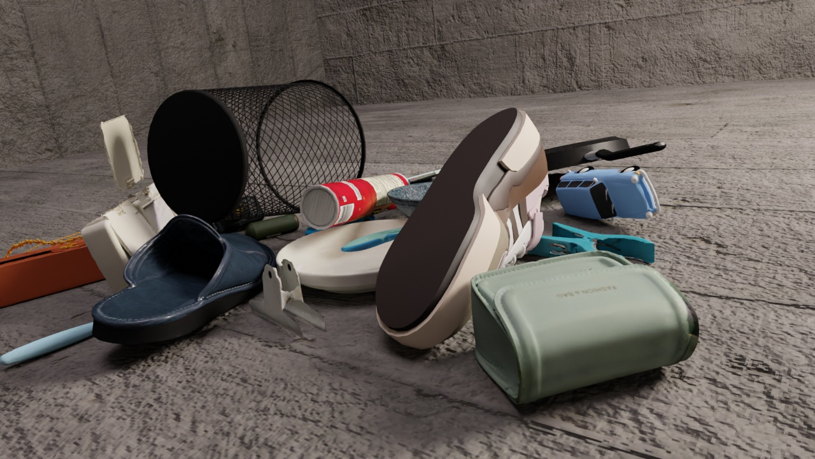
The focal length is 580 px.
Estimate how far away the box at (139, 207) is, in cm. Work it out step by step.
Edge pixels: (124, 116), (113, 291)
True span across the view ≈ 19.1 cm
Span in the image = √((124 - 113)² + (291 - 116)²) = 175 px
Distance = focal length × true span / span in the image = 580 × 19.1 / 175 = 63.3 cm
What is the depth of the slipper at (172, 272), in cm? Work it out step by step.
Edge pixels: (116, 342), (240, 232)
True span across the view ≈ 16.5 cm
Span in the image = √((240 - 116)² + (342 - 232)²) = 166 px
Distance = focal length × true span / span in the image = 580 × 16.5 / 166 = 57.7 cm
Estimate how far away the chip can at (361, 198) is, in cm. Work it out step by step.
Edge pixels: (300, 201), (409, 183)
True span across the view ≈ 14.0 cm
Span in the image = √((409 - 300)² + (201 - 183)²) = 110 px
Distance = focal length × true span / span in the image = 580 × 14.0 / 110 = 73.8 cm
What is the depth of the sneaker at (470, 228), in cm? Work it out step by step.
Edge pixels: (534, 123), (391, 338)
True span across the view ≈ 23.9 cm
Span in the image = √((534 - 391)² + (338 - 123)²) = 258 px
Distance = focal length × true span / span in the image = 580 × 23.9 / 258 = 53.7 cm
